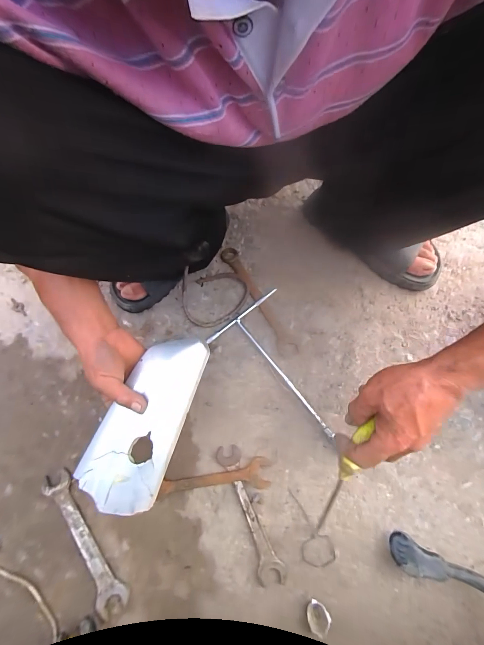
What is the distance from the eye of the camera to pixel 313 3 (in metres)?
0.147

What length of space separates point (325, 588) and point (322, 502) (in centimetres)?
10.5

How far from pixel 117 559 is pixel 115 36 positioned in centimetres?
58.7

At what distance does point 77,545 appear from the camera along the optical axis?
0.423 meters

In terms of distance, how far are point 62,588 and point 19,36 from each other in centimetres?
60.6

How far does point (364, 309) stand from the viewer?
533mm

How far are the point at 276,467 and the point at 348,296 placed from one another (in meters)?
0.329

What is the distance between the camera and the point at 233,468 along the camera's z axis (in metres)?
0.452

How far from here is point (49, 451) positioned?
0.476 m

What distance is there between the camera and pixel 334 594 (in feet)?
1.300

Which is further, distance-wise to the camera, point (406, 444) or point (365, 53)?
point (406, 444)

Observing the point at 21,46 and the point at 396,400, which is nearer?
the point at 21,46

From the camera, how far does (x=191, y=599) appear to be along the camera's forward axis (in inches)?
15.73

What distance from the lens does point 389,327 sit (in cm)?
52.1

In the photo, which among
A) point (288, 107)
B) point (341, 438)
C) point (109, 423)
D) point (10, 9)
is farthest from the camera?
point (109, 423)

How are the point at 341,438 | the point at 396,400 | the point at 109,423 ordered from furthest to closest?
the point at 109,423 > the point at 341,438 > the point at 396,400

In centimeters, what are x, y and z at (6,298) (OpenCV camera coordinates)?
(-46.8, -4.7, 56.8)

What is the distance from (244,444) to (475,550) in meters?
0.357

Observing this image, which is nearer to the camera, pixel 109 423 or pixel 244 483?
pixel 109 423

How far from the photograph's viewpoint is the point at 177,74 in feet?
0.617

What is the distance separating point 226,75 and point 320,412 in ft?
1.474

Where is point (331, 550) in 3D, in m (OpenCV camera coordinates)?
(0.131, 0.332, 0.416)

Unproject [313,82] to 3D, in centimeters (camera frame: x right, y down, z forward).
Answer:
(5.1, -17.2, 20.4)
